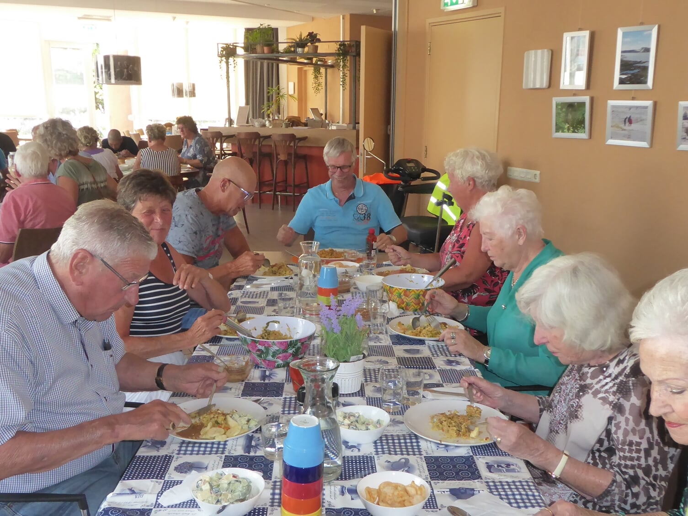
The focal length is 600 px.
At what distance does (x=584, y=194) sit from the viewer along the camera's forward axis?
187 inches

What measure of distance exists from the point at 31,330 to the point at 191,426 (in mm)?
469

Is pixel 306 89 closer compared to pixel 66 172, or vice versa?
pixel 66 172

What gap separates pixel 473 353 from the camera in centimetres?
213

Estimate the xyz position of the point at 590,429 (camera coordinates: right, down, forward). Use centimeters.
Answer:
(64, 45, 158)

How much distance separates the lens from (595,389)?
1.60m

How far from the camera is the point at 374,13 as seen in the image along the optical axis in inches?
487

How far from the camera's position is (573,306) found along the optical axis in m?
1.63

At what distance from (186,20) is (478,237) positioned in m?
12.4

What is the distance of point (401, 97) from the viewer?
6.90m

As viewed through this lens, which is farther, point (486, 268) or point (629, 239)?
point (629, 239)

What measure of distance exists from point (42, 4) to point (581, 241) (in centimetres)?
1086

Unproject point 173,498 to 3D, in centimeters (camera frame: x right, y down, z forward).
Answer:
(-36, 51, 127)

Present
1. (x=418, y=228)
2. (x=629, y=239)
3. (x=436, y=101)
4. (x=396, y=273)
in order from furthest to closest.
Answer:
(x=436, y=101)
(x=418, y=228)
(x=629, y=239)
(x=396, y=273)

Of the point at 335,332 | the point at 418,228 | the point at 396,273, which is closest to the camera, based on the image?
the point at 335,332

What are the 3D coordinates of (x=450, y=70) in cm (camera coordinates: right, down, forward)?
(111, -194, 623)

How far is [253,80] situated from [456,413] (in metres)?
14.5

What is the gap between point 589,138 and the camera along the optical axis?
4651 mm

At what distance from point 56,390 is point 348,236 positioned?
2564 mm

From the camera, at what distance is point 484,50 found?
5.69 meters

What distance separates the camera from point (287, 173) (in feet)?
32.2

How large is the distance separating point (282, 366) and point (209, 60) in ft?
49.6

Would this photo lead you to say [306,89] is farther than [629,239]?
Yes
